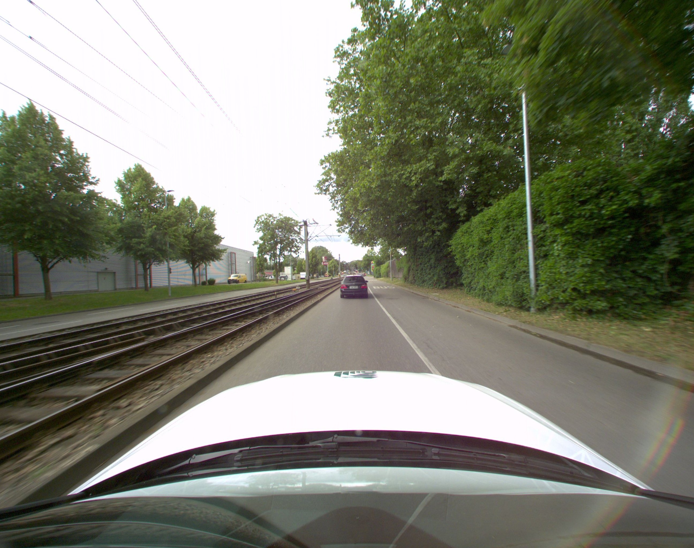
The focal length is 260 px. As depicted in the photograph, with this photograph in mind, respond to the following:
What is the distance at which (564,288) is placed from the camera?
689 cm

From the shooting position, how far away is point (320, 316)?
9.58 meters

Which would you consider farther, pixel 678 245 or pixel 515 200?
pixel 515 200

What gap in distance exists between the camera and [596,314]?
6.38 meters

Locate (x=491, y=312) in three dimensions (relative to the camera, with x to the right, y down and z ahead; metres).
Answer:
(4.66, 1.32, 8.66)

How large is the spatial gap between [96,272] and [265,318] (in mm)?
33454

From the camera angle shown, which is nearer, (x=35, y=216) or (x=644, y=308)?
(x=644, y=308)

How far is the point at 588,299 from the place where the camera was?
21.5 feet

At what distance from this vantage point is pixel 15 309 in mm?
15778

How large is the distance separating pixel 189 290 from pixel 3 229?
649 inches

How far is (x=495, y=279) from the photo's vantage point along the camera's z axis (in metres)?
9.84

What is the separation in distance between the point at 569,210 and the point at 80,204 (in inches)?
1116

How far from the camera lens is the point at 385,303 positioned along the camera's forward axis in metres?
13.3

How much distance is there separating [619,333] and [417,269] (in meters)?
18.2

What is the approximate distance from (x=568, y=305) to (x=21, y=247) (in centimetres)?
3083

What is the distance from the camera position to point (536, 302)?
7.66 meters

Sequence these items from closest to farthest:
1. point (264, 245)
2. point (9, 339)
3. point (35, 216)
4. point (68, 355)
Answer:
1. point (68, 355)
2. point (9, 339)
3. point (35, 216)
4. point (264, 245)

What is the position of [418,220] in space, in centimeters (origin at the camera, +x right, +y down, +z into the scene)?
(503, -388, 1963)

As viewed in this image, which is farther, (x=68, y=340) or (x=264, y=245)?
(x=264, y=245)

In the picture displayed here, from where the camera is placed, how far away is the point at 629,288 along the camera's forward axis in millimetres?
6419

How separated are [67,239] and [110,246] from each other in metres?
4.45

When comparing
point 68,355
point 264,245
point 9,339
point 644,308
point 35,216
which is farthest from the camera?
point 264,245

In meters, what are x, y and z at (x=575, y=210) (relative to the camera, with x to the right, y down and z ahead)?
(5.67, -1.56, 6.58)
